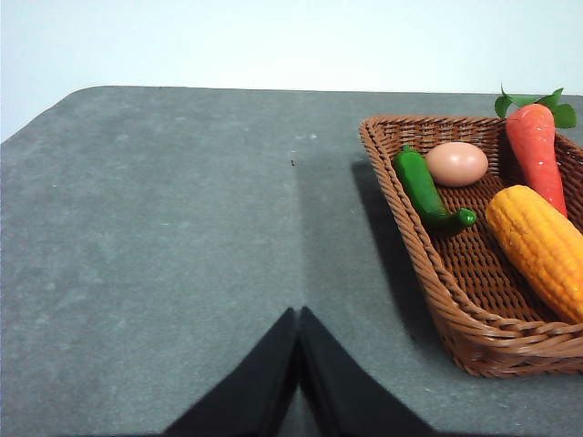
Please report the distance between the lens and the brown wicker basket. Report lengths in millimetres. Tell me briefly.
Roughly 249 mm from the viewpoint.

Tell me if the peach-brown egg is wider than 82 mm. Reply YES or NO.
NO

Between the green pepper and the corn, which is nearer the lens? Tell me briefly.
The corn is closer to the camera.

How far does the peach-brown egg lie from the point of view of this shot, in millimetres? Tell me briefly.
Maybe 395 mm.

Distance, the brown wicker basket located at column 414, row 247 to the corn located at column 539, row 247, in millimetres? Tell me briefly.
roughly 92 mm

